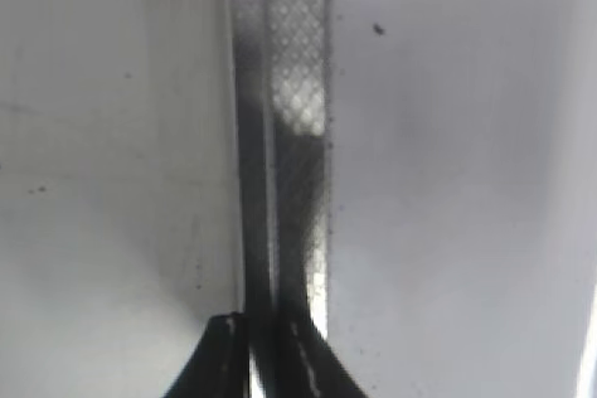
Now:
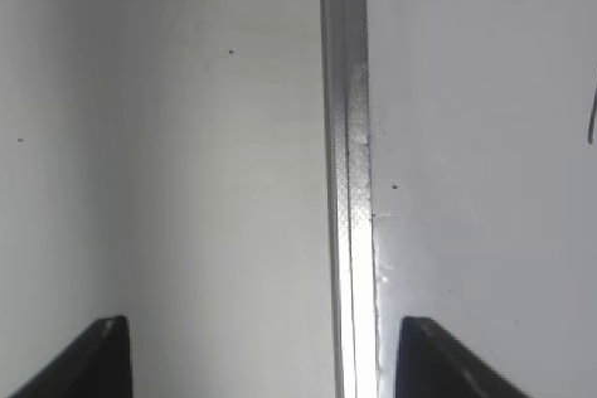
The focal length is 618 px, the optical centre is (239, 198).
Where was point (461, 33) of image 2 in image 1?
[586, 92]
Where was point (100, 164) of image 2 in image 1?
out of view
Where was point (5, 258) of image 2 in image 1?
out of view
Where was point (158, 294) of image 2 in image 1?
out of view
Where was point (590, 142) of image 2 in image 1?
out of view
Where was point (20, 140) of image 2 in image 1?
out of view
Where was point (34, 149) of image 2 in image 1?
out of view
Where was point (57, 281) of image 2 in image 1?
out of view
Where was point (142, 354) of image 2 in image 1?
out of view
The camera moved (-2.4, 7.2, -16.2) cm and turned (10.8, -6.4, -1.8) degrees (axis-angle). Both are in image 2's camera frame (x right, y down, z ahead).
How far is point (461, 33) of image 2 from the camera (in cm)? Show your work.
Match in image 1: (586, 92)
Lens distortion: small
Without the rotation = (586, 92) rotated by (-10.8, 6.4, 1.8) degrees = (679, 219)
Parallax in x = 679 - 461 = 218 px
Pixels from centre = 679 - 239 = 440 px
Depth = (focal length × move right - pixels from centre × move ahead) / parallax = (618 × (-2.4) - 440 × (-16.2)) / 218 = (-1483.2 - (-7128)) / 218 = 5644.8 / 218 = 25.9 cm
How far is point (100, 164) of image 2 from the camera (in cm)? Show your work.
Match in image 1: out of view, so can't triangulate
Depth ≈ 27.8 cm
